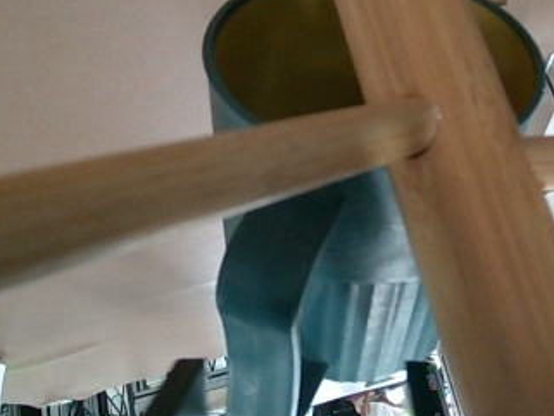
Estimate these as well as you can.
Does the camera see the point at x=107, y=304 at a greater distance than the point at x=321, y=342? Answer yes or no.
Yes

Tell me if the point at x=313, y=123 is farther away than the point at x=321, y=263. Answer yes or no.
No

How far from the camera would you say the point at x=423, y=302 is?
164mm

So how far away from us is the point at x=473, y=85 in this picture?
109mm

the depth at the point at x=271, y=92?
175mm

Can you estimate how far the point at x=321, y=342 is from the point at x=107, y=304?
968mm

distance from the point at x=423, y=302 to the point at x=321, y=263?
34mm

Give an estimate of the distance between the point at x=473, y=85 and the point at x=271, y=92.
75mm

